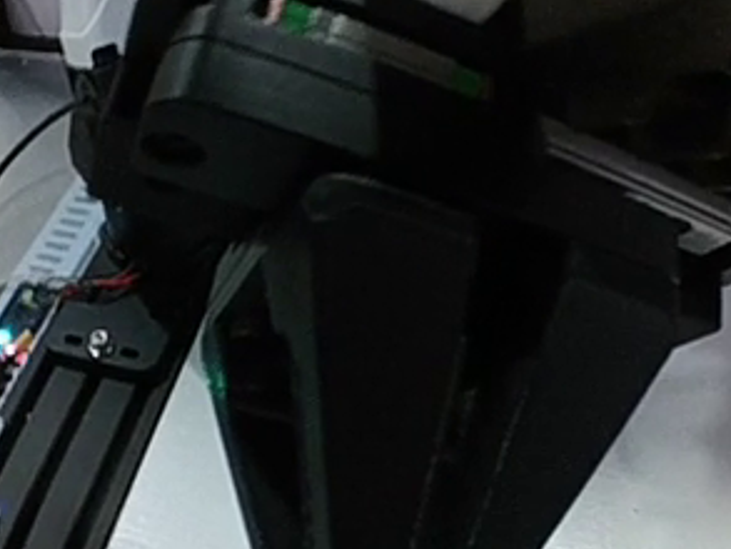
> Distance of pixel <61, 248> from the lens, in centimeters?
Somewhere near 51.7 cm.
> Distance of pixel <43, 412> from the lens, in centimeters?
Somewhere near 43.0 cm.
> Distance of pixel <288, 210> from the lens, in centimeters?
Somewhere near 9.5 cm.
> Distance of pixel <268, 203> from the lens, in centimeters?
Somewhere near 9.8 cm.
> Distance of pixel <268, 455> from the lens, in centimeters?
Somewhere near 12.4 cm.
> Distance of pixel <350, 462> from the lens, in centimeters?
Somewhere near 9.1 cm.
